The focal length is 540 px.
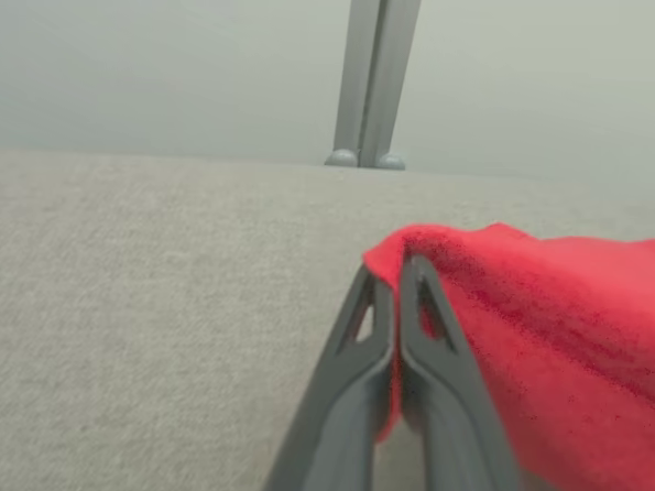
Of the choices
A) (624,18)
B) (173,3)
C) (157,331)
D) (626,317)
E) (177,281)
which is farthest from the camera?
(624,18)

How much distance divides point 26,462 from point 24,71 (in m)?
0.502

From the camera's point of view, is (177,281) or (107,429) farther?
(177,281)

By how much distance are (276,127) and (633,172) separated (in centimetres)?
51.1

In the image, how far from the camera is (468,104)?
0.655 metres

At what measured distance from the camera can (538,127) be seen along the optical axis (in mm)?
683

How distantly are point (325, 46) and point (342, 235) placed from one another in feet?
1.169

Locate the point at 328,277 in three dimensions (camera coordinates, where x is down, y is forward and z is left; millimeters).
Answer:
(16, 274, -2)

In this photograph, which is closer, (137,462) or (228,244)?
(137,462)

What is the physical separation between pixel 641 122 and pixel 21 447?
0.771 m

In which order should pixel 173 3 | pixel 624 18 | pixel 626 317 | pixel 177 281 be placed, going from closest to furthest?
pixel 626 317
pixel 177 281
pixel 173 3
pixel 624 18

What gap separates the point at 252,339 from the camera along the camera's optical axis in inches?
9.26

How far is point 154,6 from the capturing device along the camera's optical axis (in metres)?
0.545

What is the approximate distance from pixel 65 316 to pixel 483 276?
0.181 metres

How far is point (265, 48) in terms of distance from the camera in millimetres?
586

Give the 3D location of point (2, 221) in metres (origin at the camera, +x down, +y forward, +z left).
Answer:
(-0.012, 0.287, 0.164)

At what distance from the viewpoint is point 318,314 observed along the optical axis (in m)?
0.251

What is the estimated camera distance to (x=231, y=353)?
0.228 metres

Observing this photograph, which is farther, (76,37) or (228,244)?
(76,37)

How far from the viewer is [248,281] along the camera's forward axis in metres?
0.266

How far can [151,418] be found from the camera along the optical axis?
0.655 feet

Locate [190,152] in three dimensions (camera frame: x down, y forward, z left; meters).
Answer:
(-0.109, 0.643, 0.156)

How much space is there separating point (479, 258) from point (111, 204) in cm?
23.5
